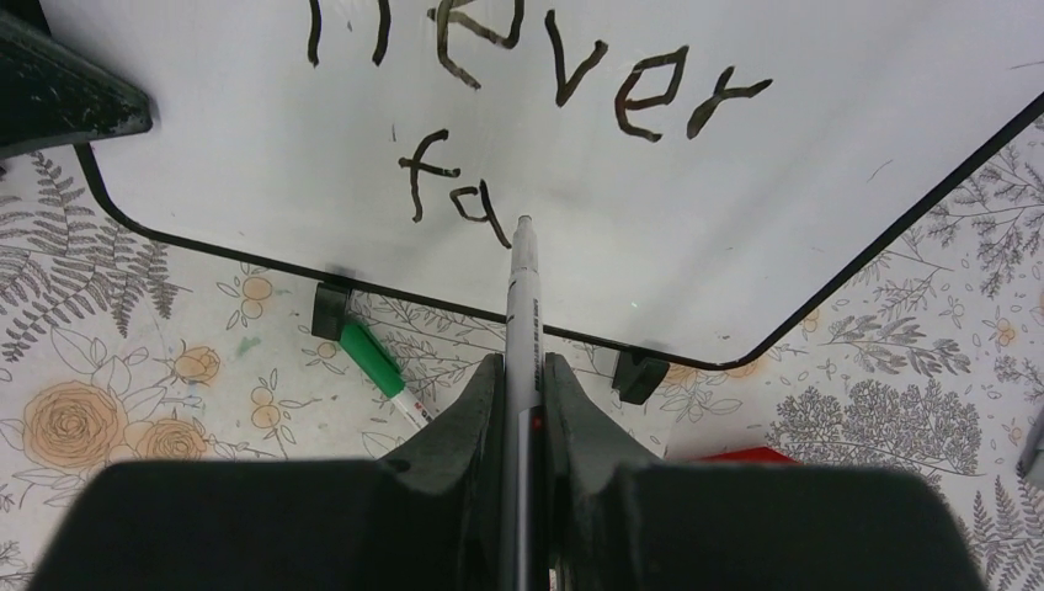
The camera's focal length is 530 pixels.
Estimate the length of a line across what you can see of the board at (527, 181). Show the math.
True size ~ 31.4 cm
Edge pixels: (104, 181), (957, 181)
Size in pixels = 957 - 104 = 853 px
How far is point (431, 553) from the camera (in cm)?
5.4
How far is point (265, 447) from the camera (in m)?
0.253
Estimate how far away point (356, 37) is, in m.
0.157
